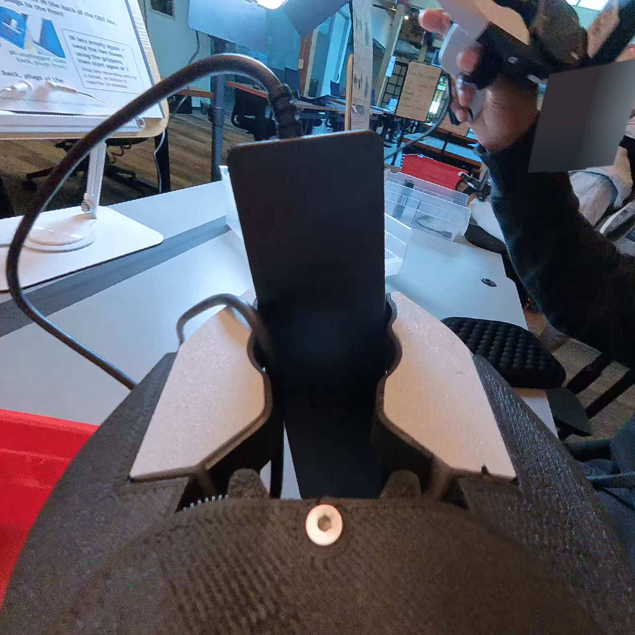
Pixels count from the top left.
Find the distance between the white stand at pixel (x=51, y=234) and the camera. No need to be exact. 43 cm
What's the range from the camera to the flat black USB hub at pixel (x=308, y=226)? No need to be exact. 9 cm
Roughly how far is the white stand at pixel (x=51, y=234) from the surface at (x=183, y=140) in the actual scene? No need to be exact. 417 cm
